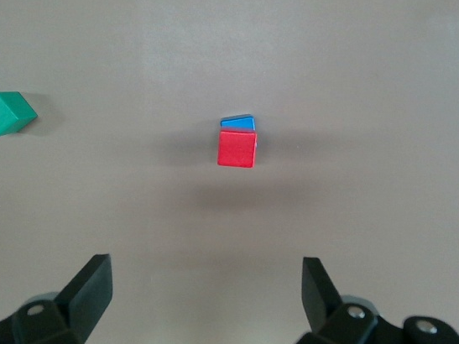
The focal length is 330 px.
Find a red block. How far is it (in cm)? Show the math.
Location: (237, 143)
Endpoints: (235, 166), (238, 129)
Size in pixels = sqrt((238 - 235)**2 + (166 - 129)**2) = 37 px
True size ~ 5.1 cm
Distance from the camera = focal length * true size / size in pixels = 330 * 5.1 / 37 = 45.5 cm
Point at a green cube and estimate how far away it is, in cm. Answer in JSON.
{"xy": [6, 112], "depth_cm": 47.4}
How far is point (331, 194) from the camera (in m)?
0.555
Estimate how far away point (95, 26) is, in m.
0.500
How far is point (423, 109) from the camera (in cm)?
52.8
